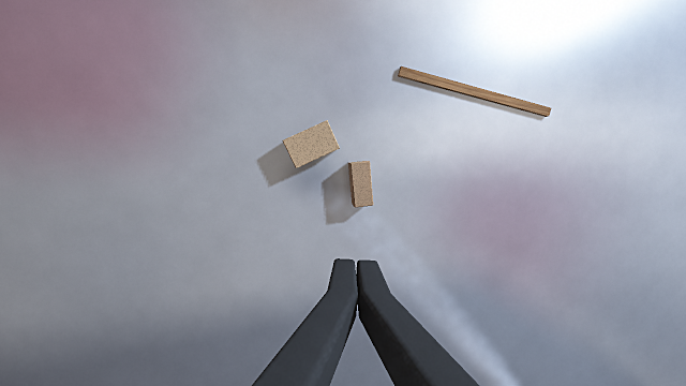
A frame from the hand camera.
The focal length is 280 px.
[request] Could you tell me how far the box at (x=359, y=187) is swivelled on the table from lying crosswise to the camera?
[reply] 84 degrees
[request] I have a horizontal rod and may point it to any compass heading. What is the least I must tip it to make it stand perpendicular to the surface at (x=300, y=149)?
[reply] 90 degrees
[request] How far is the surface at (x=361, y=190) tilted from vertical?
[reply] 90 degrees
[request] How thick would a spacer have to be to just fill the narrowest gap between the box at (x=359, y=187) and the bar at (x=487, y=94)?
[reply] 10 cm
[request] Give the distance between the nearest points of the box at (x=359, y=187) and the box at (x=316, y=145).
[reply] 2 cm
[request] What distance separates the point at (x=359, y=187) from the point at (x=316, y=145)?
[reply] 7 cm
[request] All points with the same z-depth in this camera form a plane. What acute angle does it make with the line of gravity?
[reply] 80 degrees
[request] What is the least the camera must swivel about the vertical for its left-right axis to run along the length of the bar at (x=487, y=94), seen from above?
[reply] 12 degrees
